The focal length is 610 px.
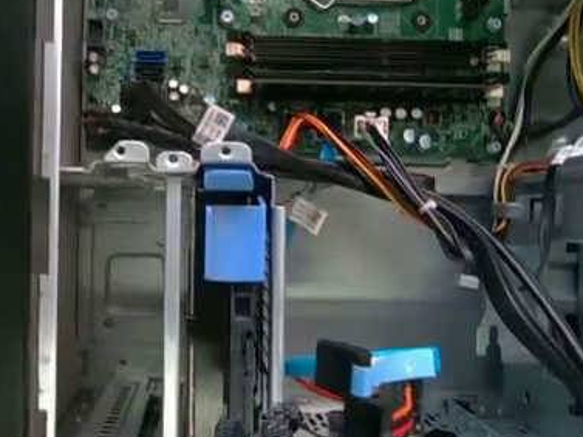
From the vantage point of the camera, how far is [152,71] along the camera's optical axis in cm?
33.7

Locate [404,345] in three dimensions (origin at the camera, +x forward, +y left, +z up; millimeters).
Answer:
(384, -68, -77)

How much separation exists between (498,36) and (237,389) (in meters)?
0.267

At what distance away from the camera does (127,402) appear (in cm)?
30.4

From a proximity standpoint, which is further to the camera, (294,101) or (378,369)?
(294,101)

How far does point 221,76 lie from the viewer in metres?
0.348

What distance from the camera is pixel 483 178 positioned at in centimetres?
37.8

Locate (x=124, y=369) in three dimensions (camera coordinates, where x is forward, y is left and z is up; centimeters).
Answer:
(35.3, 9.8, -8.9)

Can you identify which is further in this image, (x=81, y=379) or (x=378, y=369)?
(x=81, y=379)

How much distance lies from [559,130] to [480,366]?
151 millimetres

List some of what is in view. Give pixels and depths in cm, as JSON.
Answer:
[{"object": "drive cage", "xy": [173, 294], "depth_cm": 21.0}, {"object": "disk", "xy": [237, 243], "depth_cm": 21.1}]

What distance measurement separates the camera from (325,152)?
0.318 metres

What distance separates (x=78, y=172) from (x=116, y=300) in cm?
16.7

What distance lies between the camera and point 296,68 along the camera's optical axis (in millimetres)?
351

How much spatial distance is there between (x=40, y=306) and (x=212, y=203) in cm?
6.7

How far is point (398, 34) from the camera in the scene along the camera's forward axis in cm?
36.4

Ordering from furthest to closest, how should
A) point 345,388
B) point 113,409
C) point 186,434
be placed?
point 113,409
point 186,434
point 345,388

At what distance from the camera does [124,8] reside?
1.115 ft
